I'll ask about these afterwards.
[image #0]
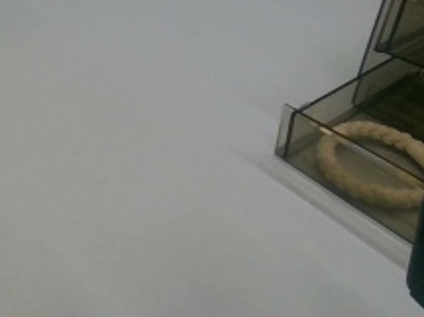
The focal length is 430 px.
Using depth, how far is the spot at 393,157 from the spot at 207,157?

9.3 cm

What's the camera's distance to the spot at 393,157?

22.9 cm

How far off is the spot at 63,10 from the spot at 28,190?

23.2 cm

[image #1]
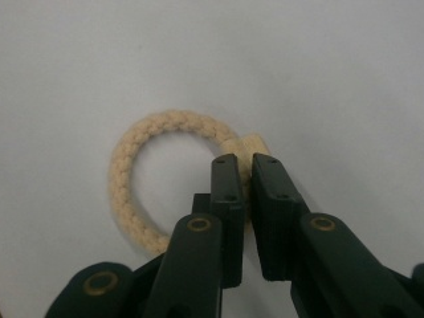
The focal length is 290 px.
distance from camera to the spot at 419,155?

11.6 cm

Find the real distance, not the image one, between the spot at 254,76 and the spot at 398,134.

6.4 cm

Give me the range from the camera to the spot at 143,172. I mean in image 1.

11.6 cm

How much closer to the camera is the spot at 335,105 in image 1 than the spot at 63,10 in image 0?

24.5 cm

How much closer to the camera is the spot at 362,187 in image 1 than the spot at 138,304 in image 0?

3.9 cm

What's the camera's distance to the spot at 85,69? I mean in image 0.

28.5 cm

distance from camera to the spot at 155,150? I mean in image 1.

11.8 cm

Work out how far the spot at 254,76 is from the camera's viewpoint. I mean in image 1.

12.4 cm

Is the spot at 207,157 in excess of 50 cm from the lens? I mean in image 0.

no

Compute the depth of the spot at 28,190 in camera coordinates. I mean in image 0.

19.0 cm

